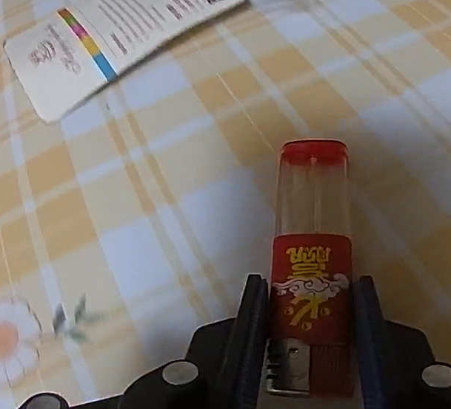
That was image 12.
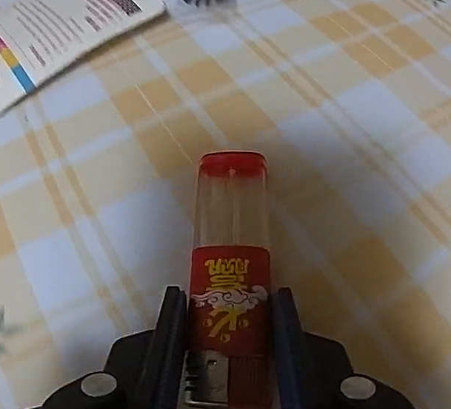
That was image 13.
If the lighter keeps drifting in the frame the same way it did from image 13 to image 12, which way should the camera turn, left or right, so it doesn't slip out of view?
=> right
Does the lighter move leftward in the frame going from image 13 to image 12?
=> no
